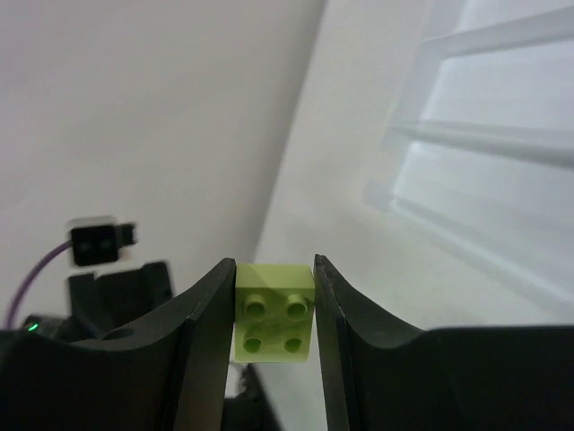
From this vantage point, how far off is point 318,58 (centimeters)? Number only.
65.1
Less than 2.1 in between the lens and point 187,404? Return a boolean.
False
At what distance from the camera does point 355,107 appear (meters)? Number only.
0.482
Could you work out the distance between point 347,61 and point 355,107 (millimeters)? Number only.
104
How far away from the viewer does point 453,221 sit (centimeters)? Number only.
28.4
